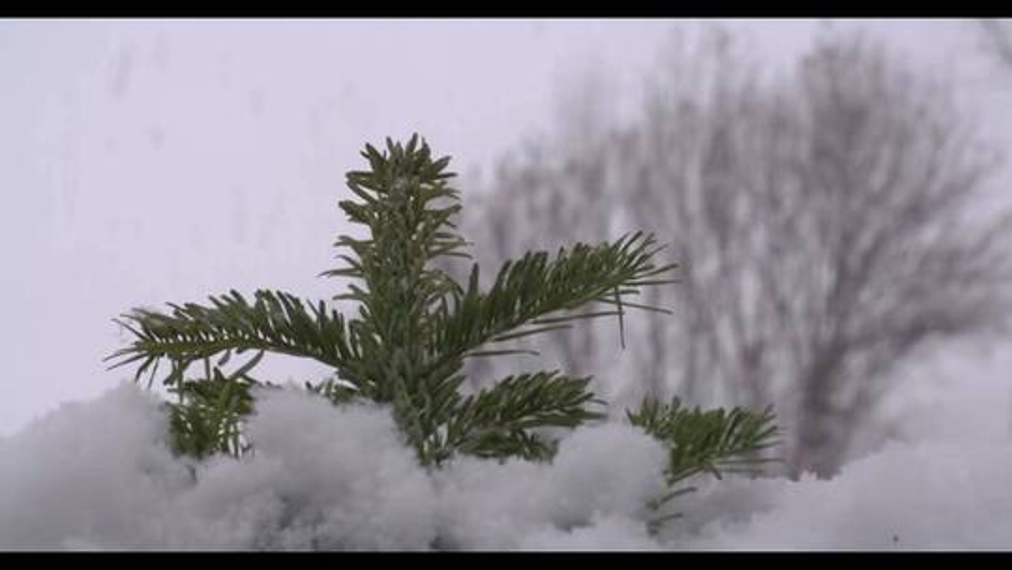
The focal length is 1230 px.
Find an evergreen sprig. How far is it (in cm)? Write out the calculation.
Pixel: (428, 334)
Endpoints: (124, 317), (771, 413)
Size in pixels = sqrt((771 - 124)^2 + (413 - 317)^2) = 654 px
Actual size ≈ 26.9 cm
Depth = focal length * actual size / size in pixels = 1230 * 26.9 / 654 = 50.6 cm
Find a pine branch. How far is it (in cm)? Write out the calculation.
Pixel: (238, 332)
Endpoints: (105, 359), (347, 330)
Size in pixels = sqrt((347 - 105)^2 + (359 - 330)^2) = 244 px
Actual size ≈ 10.0 cm
Depth = focal length * actual size / size in pixels = 1230 * 10.0 / 244 = 50.4 cm
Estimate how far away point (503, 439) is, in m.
0.505
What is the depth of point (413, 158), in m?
0.551
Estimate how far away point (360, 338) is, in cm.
50.4
